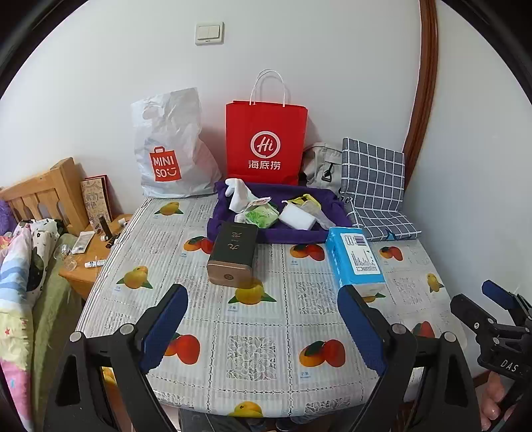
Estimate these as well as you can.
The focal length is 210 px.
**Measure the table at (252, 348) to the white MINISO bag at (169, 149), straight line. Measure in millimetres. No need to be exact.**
484 mm

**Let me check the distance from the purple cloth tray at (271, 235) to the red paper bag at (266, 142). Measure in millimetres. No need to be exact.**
277 mm

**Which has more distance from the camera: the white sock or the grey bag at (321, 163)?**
The grey bag

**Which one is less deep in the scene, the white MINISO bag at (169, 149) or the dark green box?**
The dark green box

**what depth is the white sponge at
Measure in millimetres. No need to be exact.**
493 mm

